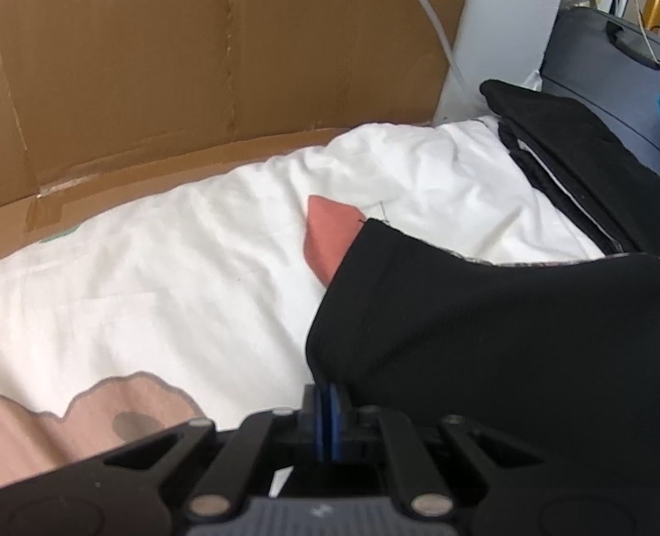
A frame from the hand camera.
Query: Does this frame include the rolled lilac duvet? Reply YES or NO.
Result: NO
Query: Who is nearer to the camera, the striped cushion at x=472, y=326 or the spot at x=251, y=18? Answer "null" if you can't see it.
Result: null
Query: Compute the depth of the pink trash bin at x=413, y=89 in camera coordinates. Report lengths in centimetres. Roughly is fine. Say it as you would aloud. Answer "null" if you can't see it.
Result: null
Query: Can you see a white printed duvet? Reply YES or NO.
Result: YES
